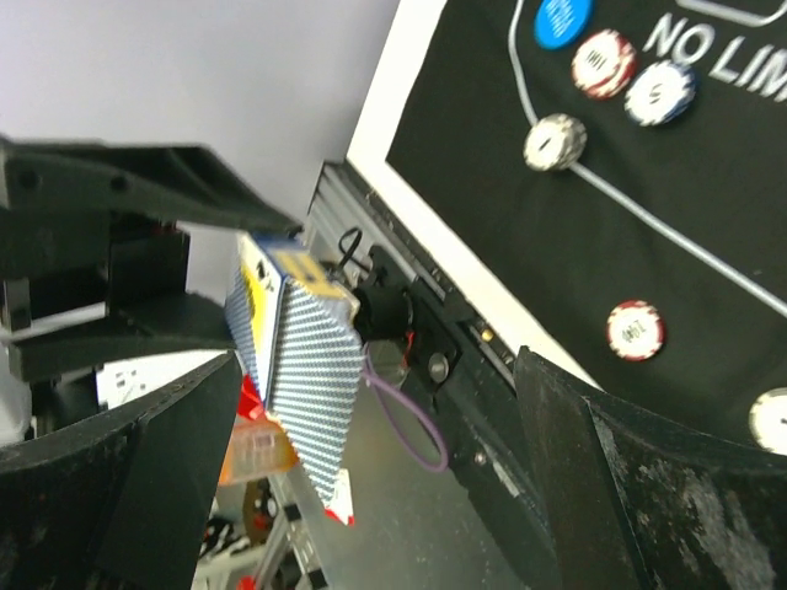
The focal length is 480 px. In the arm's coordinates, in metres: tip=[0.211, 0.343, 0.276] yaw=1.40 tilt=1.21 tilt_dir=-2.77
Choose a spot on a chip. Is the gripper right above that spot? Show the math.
Chip: at (635, 326)
Going straight down, the gripper lands at: (723, 338)
Error right in the image ≈ -0.053 m
Error up in the image ≈ 0.008 m
Image right, in the arm's axes = (cos(yaw), sin(yaw)) = (cos(1.40), sin(1.40)) = (0.170, 0.985)
Image up, in the arm's axes = (-sin(yaw), cos(yaw)) = (-0.985, 0.170)
Move = error right × image right + error up × image up = -0.053 × (0.170, 0.985) + 0.008 × (-0.985, 0.170) = (-0.017, -0.051) m
Goal = tip + move = (0.211, 0.343) + (-0.017, -0.051) = (0.194, 0.292) m
Distance to move = √((-0.017)² + (-0.051)²) = 0.054 m
Lined up (within 0.02 m)? 0.054 ≥ 0.02, so no
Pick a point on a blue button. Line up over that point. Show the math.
Blue button: at (561, 19)
Going straight down, the gripper lands at: (723, 338)
Error right in the image ≈ -0.098 m
Error up in the image ≈ 0.257 m
Image right, in the arm's axes = (cos(yaw), sin(yaw)) = (cos(1.40), sin(1.40)) = (0.170, 0.985)
Image up, in the arm's axes = (-sin(yaw), cos(yaw)) = (-0.985, 0.170)
Move = error right × image right + error up × image up = -0.098 × (0.170, 0.985) + 0.257 × (-0.985, 0.170) = (-0.270, -0.053) m
Goal = tip + move = (0.211, 0.343) + (-0.270, -0.053) = (-0.059, 0.290) m
Distance to move = √((-0.270)² + (-0.053)²) = 0.275 m
Lined up before moving (within 0.02 m)? 0.275 ≥ 0.02, so no
